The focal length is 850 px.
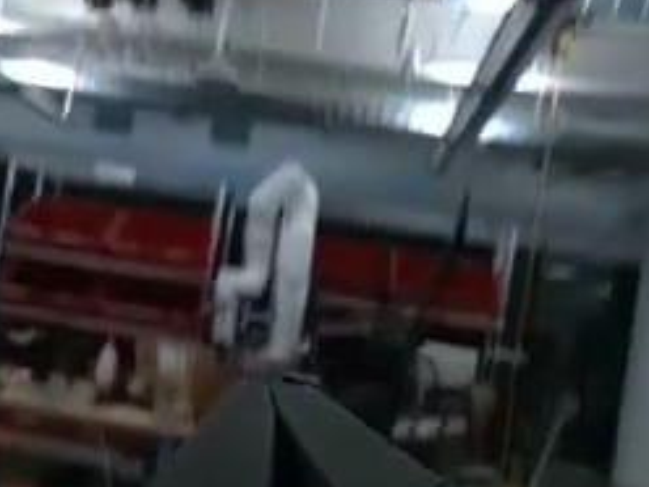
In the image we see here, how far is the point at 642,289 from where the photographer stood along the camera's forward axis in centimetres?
463.2

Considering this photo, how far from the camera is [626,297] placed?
4.62 metres

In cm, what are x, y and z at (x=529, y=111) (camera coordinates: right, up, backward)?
(104.1, 68.1, -461.5)

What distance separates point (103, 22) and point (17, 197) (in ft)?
3.30

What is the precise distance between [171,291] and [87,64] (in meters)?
1.27

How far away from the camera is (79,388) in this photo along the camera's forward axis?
322.6cm

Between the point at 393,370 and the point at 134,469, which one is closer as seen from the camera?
the point at 393,370

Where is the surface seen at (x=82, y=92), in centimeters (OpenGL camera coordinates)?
(-131.8, 81.8, -450.0)

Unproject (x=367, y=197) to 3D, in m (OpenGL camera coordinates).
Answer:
(0.210, 0.239, -4.578)

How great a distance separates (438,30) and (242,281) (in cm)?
181.0

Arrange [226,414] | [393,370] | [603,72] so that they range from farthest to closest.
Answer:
[603,72], [393,370], [226,414]

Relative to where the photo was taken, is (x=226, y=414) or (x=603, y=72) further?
(x=603, y=72)

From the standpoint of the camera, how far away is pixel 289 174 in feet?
10.06

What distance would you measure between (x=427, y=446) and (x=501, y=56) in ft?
11.62

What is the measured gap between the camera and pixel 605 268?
465.7 centimetres

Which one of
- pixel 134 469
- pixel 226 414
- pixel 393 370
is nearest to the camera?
pixel 226 414

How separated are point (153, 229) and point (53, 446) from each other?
4.959 feet

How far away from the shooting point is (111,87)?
4.49 meters

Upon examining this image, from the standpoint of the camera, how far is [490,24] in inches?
156.67

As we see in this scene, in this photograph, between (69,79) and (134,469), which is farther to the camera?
(69,79)

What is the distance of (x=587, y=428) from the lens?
4.48 metres

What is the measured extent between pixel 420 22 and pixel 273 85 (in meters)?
0.81

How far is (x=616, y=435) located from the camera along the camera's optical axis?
4501 millimetres
